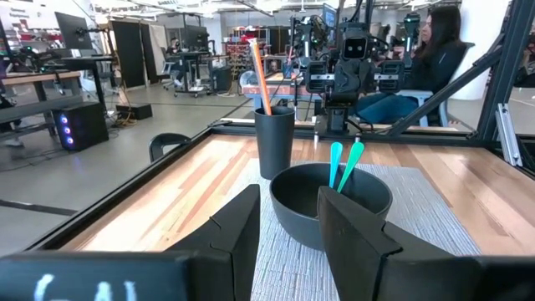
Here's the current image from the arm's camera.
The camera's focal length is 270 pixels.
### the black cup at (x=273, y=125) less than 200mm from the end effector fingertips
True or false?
false

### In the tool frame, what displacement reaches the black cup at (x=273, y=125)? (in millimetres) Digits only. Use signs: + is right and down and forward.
-4, 65, 377

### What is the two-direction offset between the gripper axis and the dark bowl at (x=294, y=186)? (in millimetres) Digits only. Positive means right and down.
26, 130

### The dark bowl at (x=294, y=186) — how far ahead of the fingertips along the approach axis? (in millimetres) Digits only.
267

